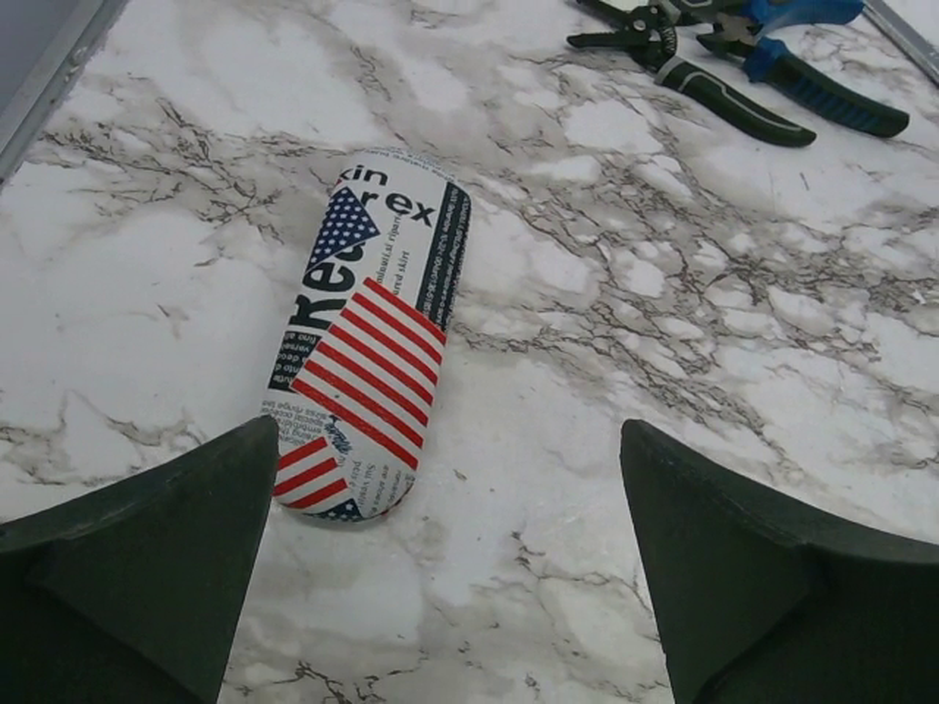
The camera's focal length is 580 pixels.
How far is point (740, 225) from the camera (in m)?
0.321
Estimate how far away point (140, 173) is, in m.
0.261
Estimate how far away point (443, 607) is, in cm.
21.9
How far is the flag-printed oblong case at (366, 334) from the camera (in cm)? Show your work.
Actual size ≈ 5.8 cm
Opposite edges: (291, 316), (442, 354)
Apparent size = sqrt((442 - 291)^2 + (354 - 316)^2) = 156 px
Distance = focal length * actual size / apparent size = 580 * 5.8 / 156 = 21.6 cm
